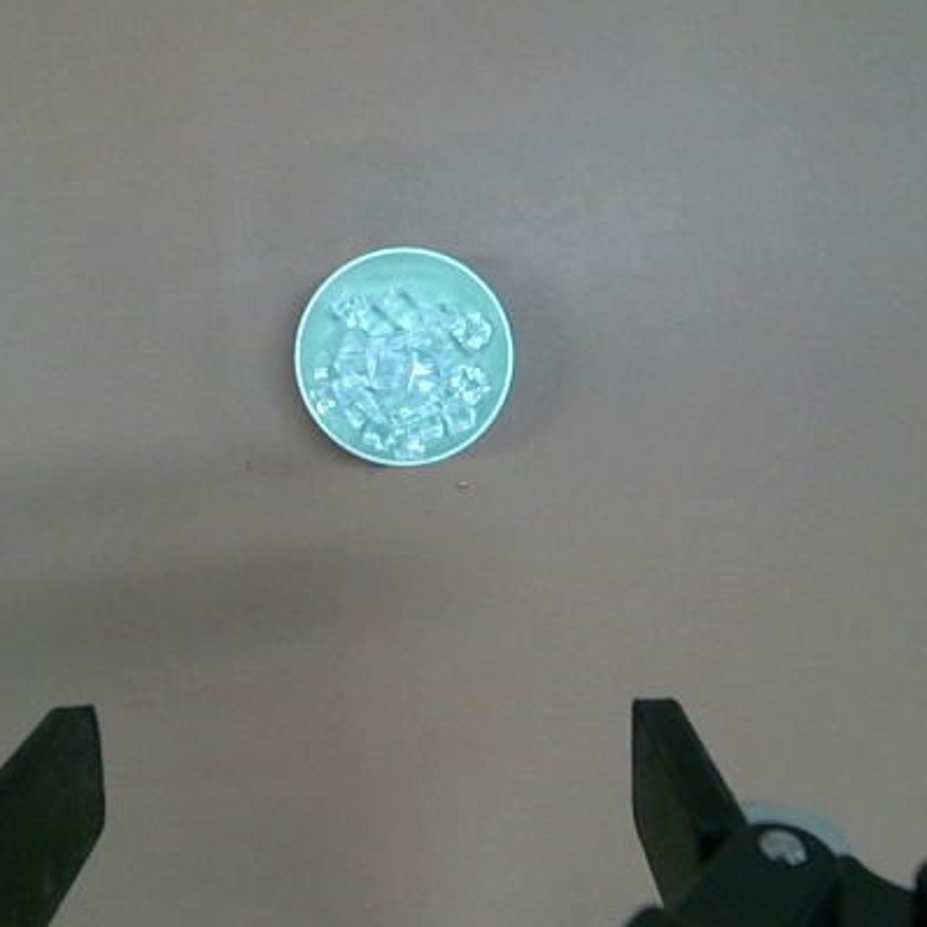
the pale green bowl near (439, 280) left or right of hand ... right
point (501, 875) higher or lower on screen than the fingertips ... lower
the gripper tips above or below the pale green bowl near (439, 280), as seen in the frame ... below
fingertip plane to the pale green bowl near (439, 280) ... 422 mm
